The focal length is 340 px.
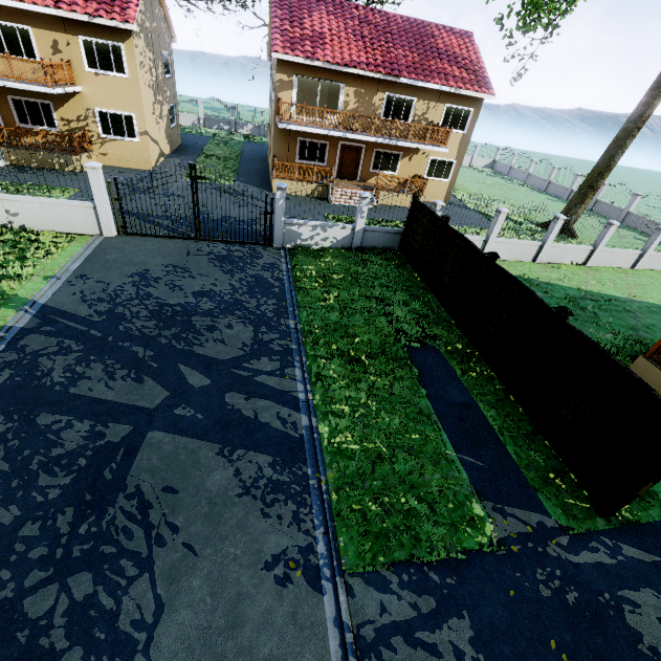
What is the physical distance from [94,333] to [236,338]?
3.42 meters

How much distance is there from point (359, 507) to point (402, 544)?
0.87m

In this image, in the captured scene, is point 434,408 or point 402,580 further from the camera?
point 434,408

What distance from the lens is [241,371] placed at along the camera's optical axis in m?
8.08

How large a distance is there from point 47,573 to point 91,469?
151cm

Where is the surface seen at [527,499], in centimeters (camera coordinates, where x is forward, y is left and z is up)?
(637, -374, -320)

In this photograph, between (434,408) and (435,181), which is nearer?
(434,408)

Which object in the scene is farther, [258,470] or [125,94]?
[125,94]

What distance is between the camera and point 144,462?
5.93 metres

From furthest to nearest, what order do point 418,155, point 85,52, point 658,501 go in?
point 418,155, point 85,52, point 658,501

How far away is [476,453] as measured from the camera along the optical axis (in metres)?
7.04

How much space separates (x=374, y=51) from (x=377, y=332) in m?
18.8

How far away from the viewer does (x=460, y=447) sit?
23.3 ft

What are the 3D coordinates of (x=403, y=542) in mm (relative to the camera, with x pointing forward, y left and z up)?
(5491, -1202, -3469)

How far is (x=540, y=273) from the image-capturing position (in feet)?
51.6

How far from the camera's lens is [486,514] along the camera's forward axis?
601cm

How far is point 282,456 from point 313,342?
3.66 metres

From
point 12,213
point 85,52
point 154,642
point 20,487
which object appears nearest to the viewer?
point 154,642

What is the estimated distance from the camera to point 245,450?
6422 millimetres

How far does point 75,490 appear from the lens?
5394 millimetres

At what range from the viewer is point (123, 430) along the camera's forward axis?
6.37 meters

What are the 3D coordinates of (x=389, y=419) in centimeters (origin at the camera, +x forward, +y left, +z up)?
(747, -131, -199)

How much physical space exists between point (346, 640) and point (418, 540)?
5.86 ft
